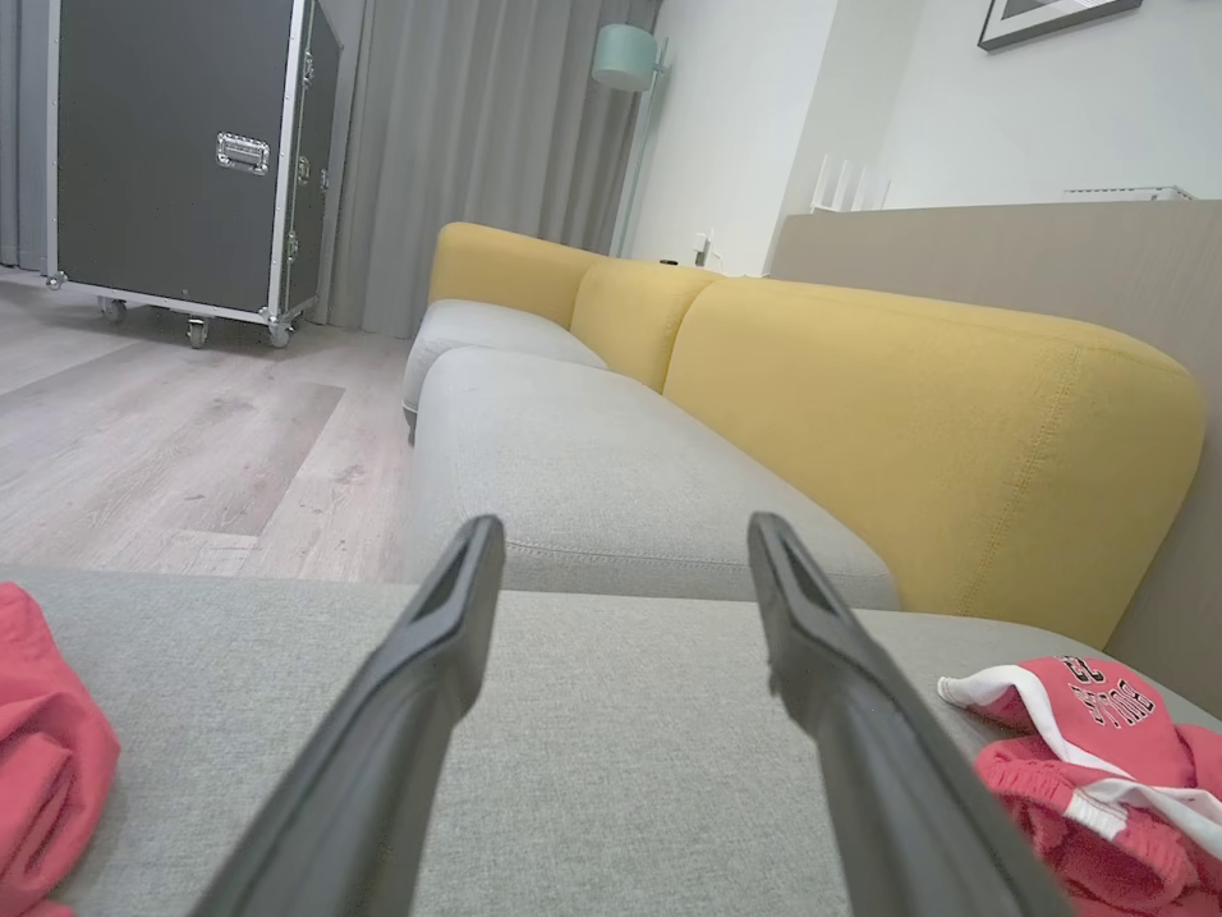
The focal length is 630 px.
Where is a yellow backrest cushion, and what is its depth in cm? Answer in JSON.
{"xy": [982, 429], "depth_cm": 75.1}
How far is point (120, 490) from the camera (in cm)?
116.0
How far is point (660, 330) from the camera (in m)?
1.735
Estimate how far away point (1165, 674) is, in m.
0.788
